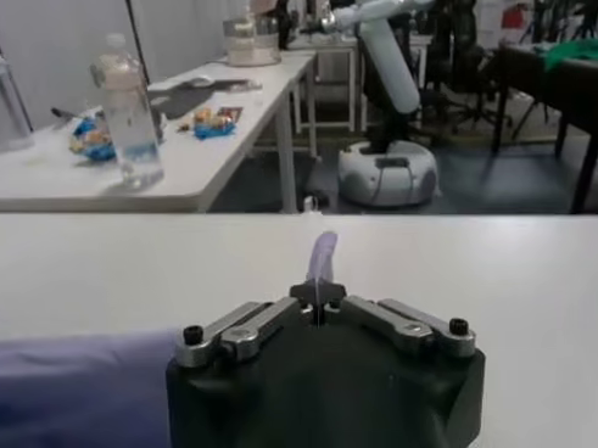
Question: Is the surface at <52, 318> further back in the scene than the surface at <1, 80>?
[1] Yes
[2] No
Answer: 2

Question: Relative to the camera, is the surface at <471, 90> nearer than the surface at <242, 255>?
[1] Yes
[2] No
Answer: 2

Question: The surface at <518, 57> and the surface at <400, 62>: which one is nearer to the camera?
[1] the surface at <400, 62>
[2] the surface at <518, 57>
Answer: 1

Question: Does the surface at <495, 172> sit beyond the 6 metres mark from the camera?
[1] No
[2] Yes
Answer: 1

